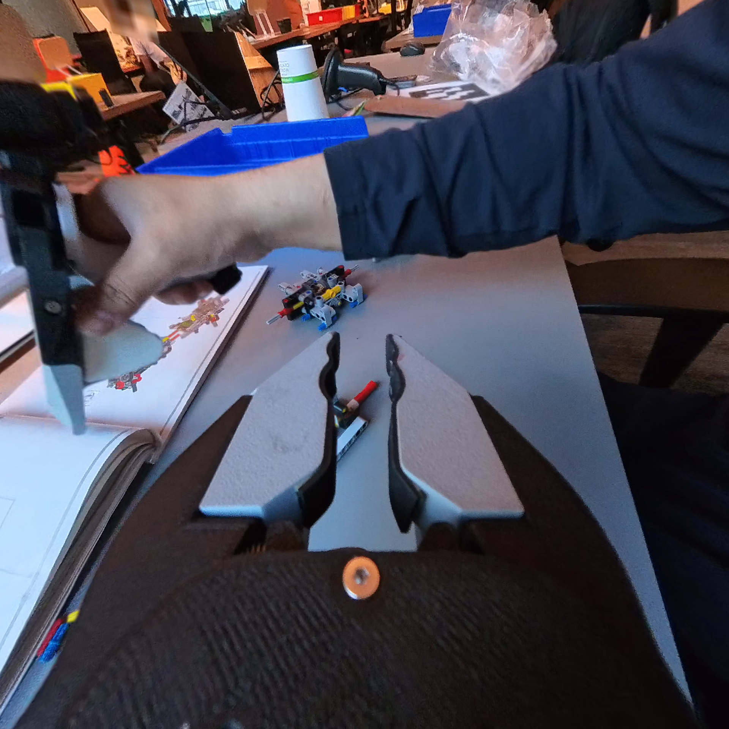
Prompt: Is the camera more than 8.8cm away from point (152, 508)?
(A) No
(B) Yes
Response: A

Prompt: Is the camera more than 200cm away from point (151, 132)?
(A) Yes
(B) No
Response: A

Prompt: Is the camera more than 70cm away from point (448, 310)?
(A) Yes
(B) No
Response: B

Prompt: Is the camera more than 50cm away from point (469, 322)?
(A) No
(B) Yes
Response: A

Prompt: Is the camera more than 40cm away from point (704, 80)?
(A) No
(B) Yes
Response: A

